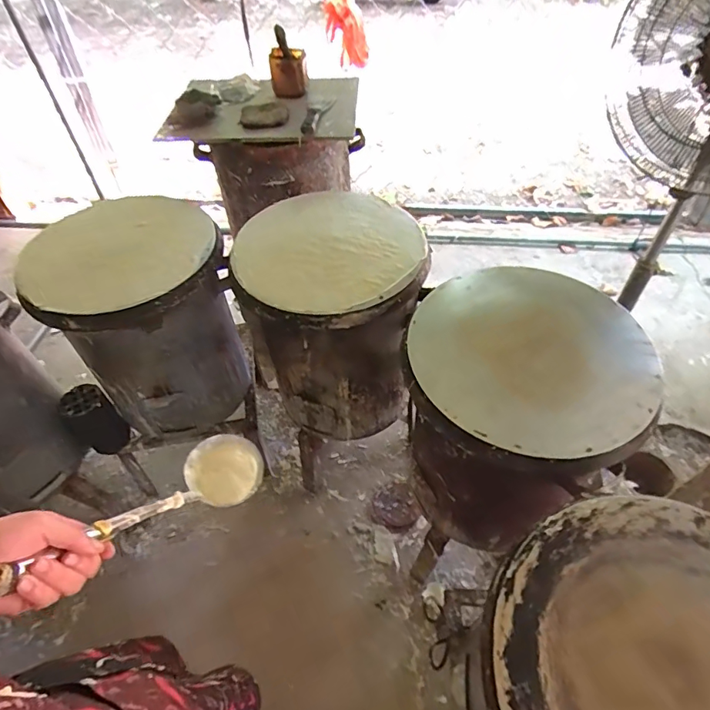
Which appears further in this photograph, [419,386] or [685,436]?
[685,436]

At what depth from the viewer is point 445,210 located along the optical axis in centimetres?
257.5

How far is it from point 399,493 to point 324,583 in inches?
13.38

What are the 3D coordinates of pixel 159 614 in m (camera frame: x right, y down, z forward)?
(-0.534, 0.708, 1.282)

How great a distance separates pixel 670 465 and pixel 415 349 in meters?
0.741

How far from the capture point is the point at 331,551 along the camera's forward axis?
1370 millimetres

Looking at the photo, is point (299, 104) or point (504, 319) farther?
point (299, 104)

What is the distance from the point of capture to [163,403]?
1.087 meters

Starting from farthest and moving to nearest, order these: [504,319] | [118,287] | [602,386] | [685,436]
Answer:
[685,436], [118,287], [504,319], [602,386]

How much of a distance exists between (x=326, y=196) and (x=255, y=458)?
2.256ft

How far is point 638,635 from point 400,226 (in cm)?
78.7

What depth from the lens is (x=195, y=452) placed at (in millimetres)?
624

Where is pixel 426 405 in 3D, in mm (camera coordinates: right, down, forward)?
(110, 78, 727)

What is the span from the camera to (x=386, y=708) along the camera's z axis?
3.736ft

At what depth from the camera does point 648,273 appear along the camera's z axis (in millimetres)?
1326

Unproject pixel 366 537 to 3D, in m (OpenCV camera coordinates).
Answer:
(0.033, 0.538, 1.389)

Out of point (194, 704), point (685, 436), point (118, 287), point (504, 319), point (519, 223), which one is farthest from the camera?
point (519, 223)

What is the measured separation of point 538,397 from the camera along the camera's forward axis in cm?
71.0

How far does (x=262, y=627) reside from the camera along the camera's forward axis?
4.170 feet

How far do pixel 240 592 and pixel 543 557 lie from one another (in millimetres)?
1024

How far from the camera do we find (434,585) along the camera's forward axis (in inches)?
50.69

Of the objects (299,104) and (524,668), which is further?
(299,104)

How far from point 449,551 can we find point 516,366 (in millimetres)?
789
